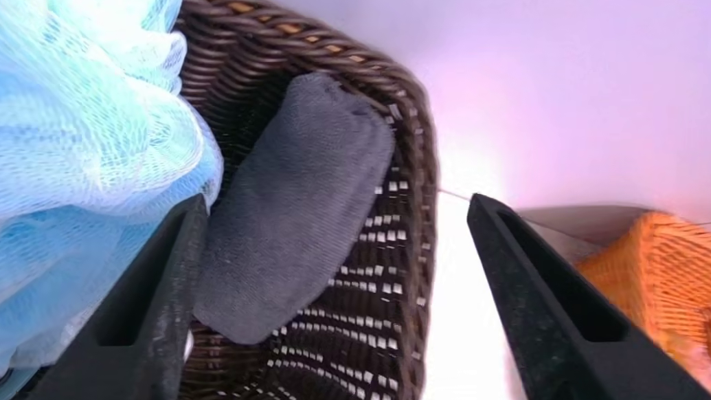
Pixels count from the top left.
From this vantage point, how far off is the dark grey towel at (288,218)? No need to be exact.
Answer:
8 inches
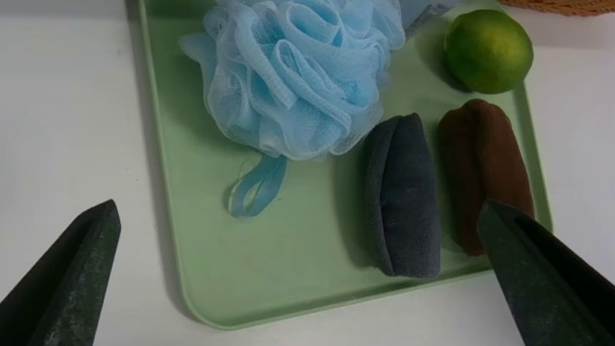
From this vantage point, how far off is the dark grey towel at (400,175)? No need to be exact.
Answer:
14 inches
